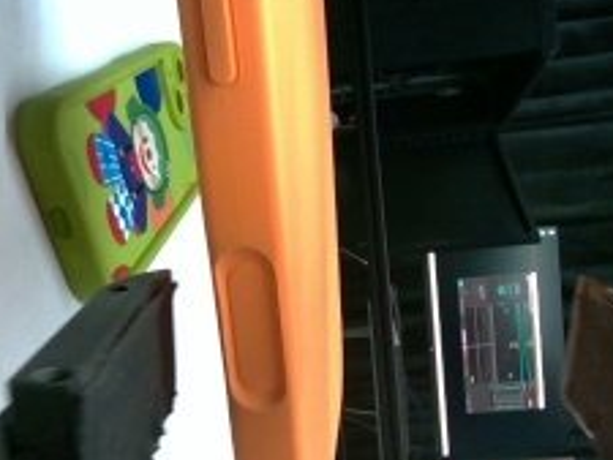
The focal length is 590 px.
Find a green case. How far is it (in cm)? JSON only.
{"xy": [102, 129], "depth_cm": 21.7}
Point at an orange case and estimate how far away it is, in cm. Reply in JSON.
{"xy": [252, 4], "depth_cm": 6.8}
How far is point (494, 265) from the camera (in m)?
1.379
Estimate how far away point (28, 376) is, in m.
0.062
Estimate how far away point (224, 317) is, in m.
0.083
